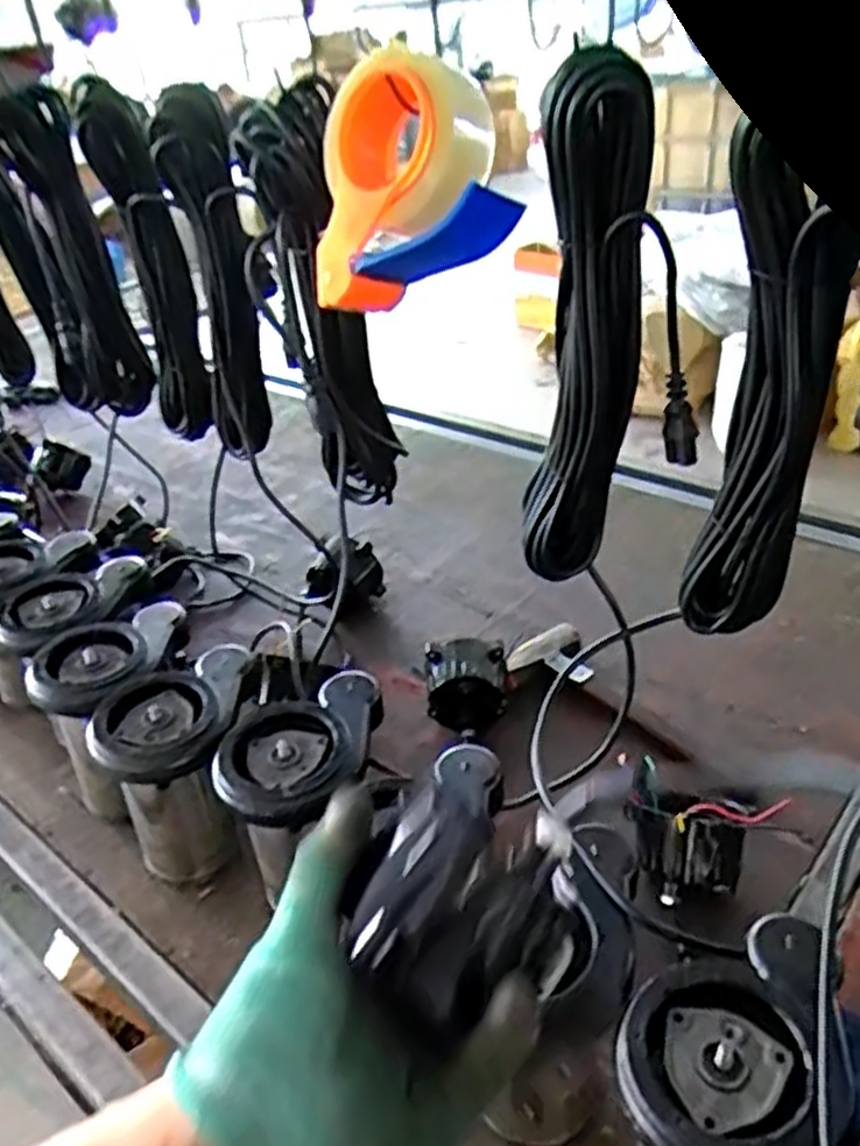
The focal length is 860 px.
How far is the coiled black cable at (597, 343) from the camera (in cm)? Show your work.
Edge pixels: (607, 42), (581, 573)
Actual size ~ 35.2 cm
Size in the image = sqrt((607 - 581)**2 + (573 - 42)**2) = 532 px
Distance from the camera = focal length * actual size / size in the image = 860 * 35.2 / 532 = 56.9 cm
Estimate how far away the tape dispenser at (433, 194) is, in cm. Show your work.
Edge pixels: (391, 42), (389, 310)
Actual size ~ 18.7 cm
Size in the image = sqrt((391 - 389)**2 + (310 - 42)**2) = 268 px
Distance from the camera = focal length * actual size / size in the image = 860 * 18.7 / 268 = 60.0 cm
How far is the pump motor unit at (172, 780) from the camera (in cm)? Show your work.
Edge pixels: (213, 649), (204, 883)
Actual size ~ 22.6 cm
Size in the image = sqrt((213 - 204)**2 + (883 - 649)**2) = 234 px
Distance from the camera = focal length * actual size / size in the image = 860 * 22.6 / 234 = 83.1 cm
